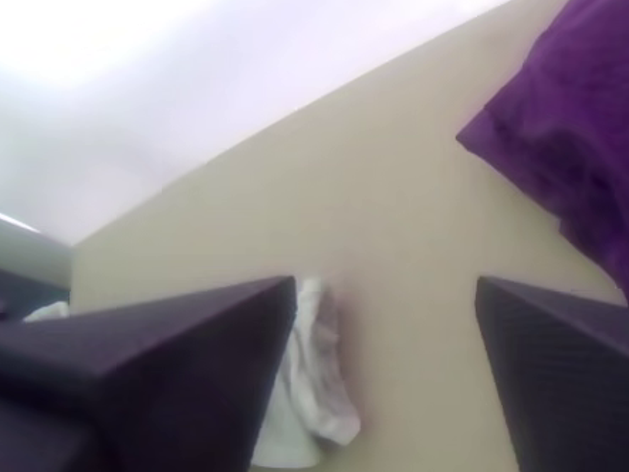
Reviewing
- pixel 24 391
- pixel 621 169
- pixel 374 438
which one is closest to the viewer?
pixel 24 391

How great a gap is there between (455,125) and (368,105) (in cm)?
11.4

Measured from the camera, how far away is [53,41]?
0.591 m

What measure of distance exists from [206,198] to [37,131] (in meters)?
0.409

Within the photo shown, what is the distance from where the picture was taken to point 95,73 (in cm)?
66.1

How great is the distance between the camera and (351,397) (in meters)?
0.446

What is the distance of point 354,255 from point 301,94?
34.9 cm

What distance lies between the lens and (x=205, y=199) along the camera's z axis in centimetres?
67.2

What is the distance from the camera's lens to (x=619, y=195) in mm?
254

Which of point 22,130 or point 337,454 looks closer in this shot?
point 337,454

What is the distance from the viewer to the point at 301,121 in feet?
1.912

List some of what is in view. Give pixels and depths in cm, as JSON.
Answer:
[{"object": "white t-shirt", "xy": [317, 391], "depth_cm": 46.9}]

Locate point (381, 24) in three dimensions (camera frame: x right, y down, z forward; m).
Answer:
(0.084, -0.278, 0.599)

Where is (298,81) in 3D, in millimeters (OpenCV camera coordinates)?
(-27, -229, 706)

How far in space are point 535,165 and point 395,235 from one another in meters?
0.163

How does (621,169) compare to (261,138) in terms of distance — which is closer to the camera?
(621,169)

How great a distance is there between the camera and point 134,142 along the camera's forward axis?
0.841 meters

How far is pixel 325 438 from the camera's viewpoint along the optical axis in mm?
452
